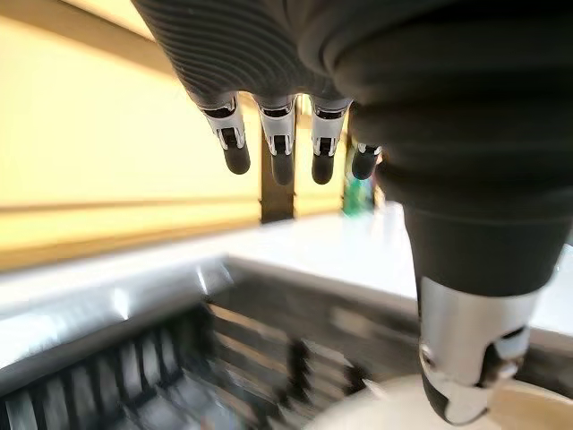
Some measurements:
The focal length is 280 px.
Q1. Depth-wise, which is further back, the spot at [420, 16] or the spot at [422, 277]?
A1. the spot at [422, 277]

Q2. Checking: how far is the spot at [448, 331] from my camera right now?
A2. 7.7 cm

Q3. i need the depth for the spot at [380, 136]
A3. 6.0 cm

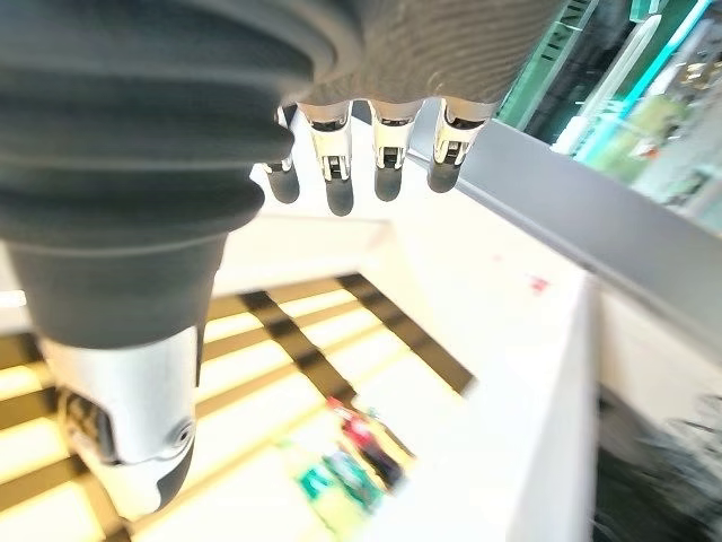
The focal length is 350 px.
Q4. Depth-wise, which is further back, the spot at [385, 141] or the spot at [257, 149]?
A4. the spot at [385, 141]

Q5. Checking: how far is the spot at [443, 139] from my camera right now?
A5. 14.0 cm

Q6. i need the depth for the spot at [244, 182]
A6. 6.6 cm

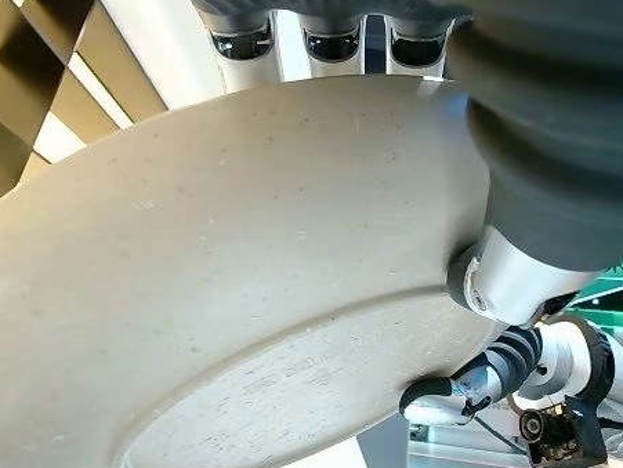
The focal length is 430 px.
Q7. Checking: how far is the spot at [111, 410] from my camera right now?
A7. 11.6 cm

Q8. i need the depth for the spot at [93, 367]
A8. 10.5 cm

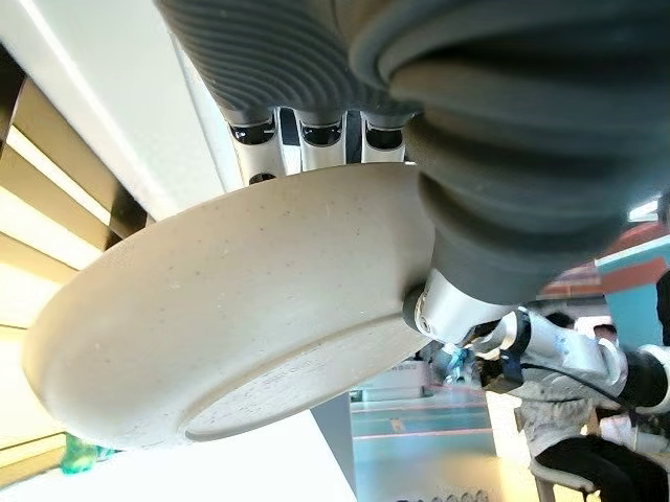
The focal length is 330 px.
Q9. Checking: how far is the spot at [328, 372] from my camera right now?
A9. 17.6 cm

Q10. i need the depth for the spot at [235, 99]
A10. 9.3 cm

